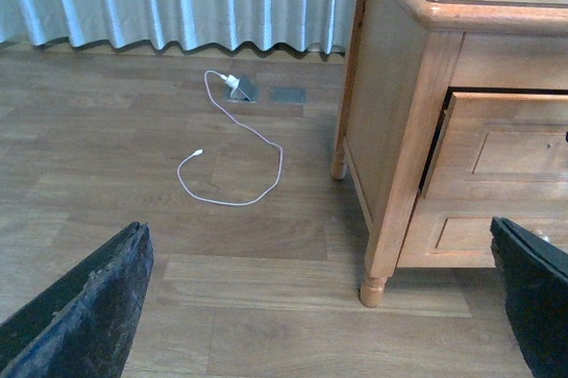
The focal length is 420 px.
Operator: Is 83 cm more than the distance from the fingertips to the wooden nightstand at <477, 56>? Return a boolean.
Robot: True
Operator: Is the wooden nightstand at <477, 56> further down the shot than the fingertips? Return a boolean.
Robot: False
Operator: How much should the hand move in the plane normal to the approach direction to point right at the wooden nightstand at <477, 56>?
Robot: Right: 20.9 cm and down: 6.0 cm
